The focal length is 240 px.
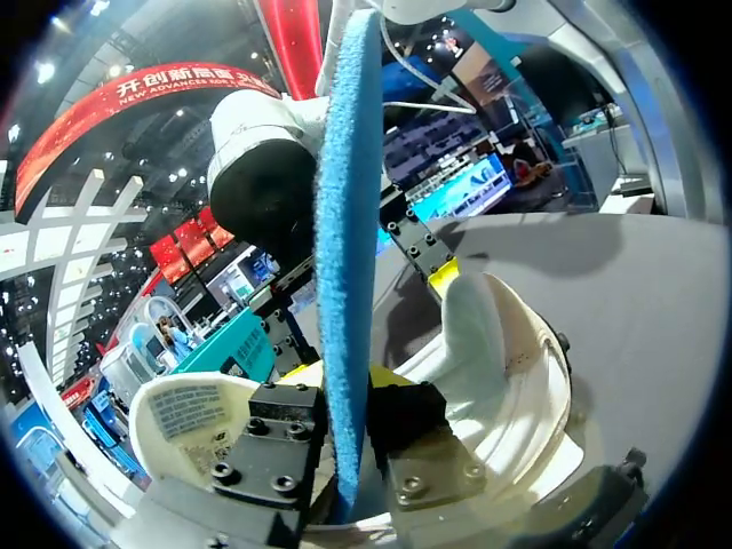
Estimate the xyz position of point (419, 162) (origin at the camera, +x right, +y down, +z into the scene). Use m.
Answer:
(0.658, -1.185, 2.348)

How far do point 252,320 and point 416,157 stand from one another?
7.959ft

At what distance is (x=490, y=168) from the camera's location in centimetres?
235.2

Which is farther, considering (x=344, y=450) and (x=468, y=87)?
(x=468, y=87)

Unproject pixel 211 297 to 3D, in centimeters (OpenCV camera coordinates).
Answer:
(-347.9, 57.6, 498.4)

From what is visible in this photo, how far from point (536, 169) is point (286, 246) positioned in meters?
3.73

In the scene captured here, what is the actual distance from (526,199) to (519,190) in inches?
19.72

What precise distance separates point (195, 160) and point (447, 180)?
17.379 ft

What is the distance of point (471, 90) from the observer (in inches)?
120.03

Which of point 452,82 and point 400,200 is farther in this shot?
point 452,82

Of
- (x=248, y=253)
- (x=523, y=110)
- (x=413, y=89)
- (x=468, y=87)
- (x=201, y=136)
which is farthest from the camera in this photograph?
(x=248, y=253)

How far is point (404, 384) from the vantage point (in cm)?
8.5

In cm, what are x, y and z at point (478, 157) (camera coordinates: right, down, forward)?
(140.8, -135.6, 233.5)

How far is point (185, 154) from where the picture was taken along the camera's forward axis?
3861mm

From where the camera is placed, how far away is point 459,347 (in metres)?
0.10

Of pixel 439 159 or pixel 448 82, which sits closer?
pixel 439 159

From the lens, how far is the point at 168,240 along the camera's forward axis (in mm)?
4652

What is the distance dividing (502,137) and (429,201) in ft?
7.34

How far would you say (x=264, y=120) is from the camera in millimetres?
175

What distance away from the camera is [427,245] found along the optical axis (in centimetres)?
13.7

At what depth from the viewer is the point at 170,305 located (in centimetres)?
447.7

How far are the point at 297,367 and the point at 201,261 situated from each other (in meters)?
6.06

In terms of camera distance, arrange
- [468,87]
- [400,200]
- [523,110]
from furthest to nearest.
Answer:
[468,87]
[523,110]
[400,200]
